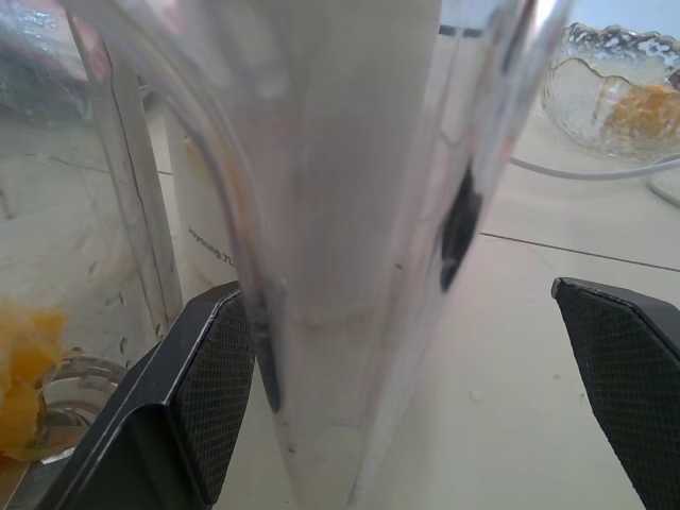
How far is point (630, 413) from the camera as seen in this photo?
0.071 m

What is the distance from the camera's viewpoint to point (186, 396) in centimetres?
6.1

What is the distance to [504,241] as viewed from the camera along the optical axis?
0.256 meters

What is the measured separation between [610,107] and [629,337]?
14.08 inches

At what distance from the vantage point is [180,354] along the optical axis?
64mm

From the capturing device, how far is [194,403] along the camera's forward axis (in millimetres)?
63

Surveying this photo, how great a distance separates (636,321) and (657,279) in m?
0.222

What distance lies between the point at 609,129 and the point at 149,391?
0.405 metres

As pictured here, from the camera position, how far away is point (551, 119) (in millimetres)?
367

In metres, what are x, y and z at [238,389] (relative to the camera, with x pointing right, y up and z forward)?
(-0.018, -0.025, 0.078)

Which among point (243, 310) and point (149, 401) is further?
point (243, 310)

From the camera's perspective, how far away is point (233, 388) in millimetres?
76

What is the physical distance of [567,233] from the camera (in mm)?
270

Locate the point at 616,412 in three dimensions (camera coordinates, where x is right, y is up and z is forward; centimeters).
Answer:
(5.0, -2.8, 7.5)

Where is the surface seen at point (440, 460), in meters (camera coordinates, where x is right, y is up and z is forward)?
(0.038, -0.075, 0.153)

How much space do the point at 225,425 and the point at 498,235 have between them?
227 millimetres

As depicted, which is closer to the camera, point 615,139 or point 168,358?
point 168,358

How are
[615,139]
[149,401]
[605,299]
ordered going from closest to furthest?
[149,401] → [605,299] → [615,139]

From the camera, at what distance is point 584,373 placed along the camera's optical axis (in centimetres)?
8.8

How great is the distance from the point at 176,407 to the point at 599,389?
76 millimetres

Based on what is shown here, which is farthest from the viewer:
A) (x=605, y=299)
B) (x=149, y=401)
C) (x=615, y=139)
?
(x=615, y=139)

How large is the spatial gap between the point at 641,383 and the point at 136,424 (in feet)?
0.255

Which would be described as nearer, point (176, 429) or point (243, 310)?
point (176, 429)
